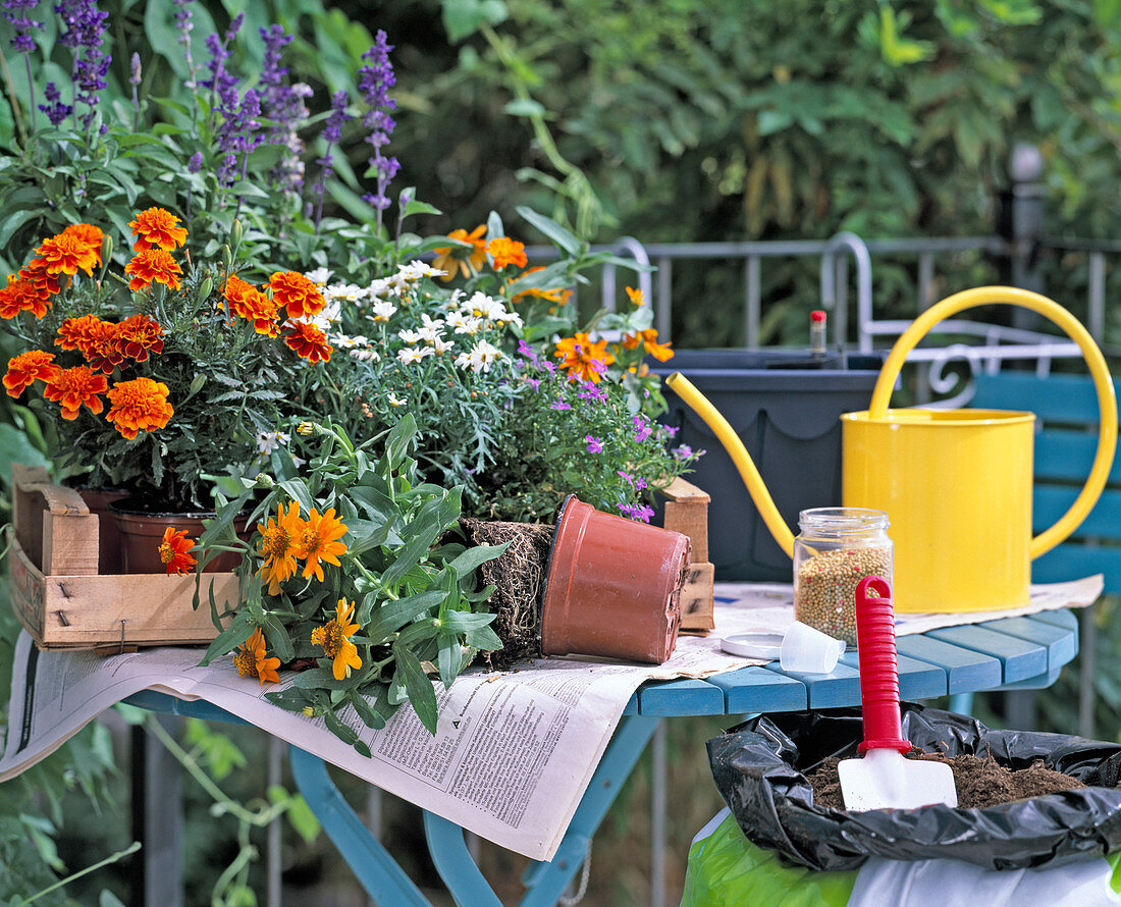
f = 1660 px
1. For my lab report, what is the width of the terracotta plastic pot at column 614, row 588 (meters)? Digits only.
0.12
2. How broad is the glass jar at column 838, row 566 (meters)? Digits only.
0.08
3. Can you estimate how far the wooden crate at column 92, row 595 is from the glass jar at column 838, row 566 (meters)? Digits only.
0.56
